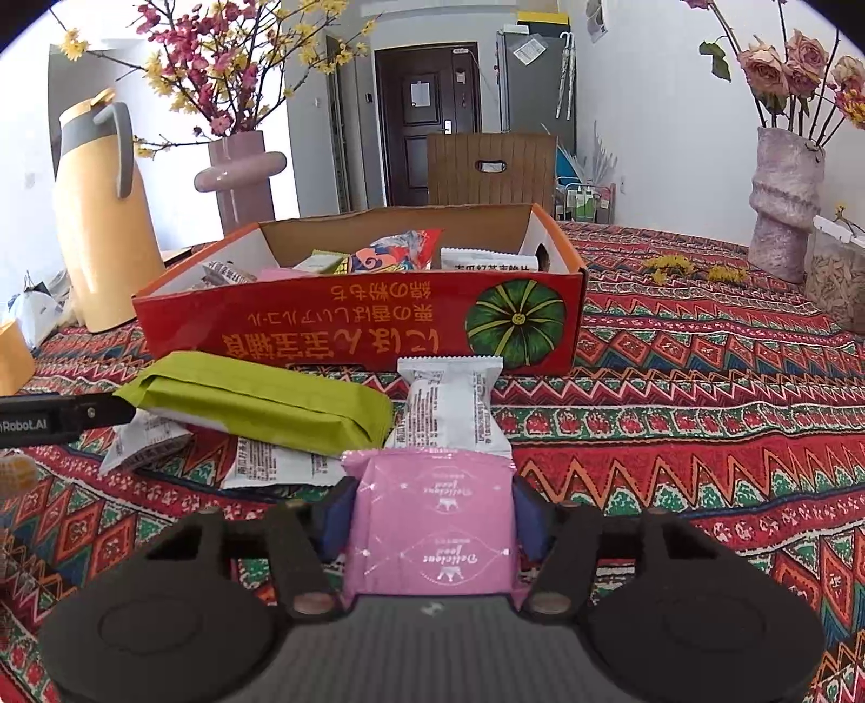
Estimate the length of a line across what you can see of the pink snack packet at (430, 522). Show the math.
Real size ≈ 4.7 cm
Endpoints: (351, 526), (514, 519)
Apparent size = √((514 - 351)² + (526 - 519)²) = 163 px
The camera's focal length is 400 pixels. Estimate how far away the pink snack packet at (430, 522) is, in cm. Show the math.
Distance from the camera = focal length × real size / apparent size = 400 × 4.7 / 163 = 11.5 cm
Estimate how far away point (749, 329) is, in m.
0.295
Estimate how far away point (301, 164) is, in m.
2.511
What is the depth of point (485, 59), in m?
3.286
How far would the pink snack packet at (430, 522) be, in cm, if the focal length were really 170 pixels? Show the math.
Distance from the camera = focal length × real size / apparent size = 170 × 4.7 / 163 = 4.9 cm
